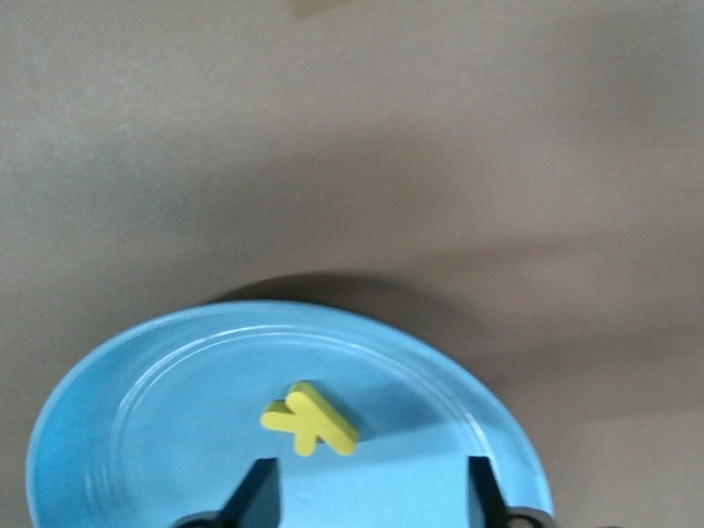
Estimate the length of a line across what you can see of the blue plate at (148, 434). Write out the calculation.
Actual size ≈ 17.5 cm
Edge pixels: (31, 446), (530, 446)
Size in the image = 530 - 31 = 499 px
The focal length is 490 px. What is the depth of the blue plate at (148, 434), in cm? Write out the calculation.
Depth = focal length * actual size / size in the image = 490 * 17.5 / 499 = 17.2 cm
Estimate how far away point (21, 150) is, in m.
0.155
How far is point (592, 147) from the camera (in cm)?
14.8
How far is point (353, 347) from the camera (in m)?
0.168
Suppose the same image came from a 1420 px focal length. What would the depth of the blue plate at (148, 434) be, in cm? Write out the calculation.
Depth = focal length * actual size / size in the image = 1420 * 17.5 / 499 = 49.8 cm
